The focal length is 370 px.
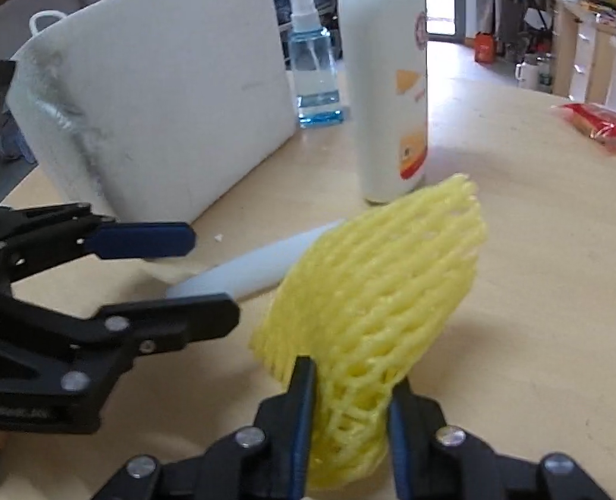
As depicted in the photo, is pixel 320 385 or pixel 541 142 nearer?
pixel 320 385

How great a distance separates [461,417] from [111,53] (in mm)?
235

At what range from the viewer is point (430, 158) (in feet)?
0.82

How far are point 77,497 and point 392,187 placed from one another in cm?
24.2

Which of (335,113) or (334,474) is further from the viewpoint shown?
(335,113)

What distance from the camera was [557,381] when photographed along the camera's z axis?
0.12m

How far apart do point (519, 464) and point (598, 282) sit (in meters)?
0.14

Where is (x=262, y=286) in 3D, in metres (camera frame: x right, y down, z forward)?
(-0.024, 0.019, 0.187)

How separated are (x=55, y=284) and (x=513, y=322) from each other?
1.010 feet

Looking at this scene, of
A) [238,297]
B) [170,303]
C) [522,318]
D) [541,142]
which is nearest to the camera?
[170,303]

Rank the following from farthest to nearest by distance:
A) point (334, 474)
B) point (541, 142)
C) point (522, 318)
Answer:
1. point (541, 142)
2. point (522, 318)
3. point (334, 474)

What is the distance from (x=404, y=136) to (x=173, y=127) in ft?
0.44

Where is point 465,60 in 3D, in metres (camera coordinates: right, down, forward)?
(1.244, -1.603, 2.520)

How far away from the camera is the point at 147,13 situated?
6.06 inches

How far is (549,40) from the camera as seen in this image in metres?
1.82

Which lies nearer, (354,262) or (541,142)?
(354,262)

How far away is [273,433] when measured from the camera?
0.257 ft

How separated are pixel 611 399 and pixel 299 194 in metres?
0.22

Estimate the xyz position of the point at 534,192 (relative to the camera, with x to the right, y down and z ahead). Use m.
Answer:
(0.148, -0.041, 0.207)

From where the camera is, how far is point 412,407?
8.5cm

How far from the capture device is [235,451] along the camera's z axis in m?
0.07

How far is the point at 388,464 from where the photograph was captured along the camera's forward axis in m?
0.12

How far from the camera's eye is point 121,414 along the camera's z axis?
151 millimetres
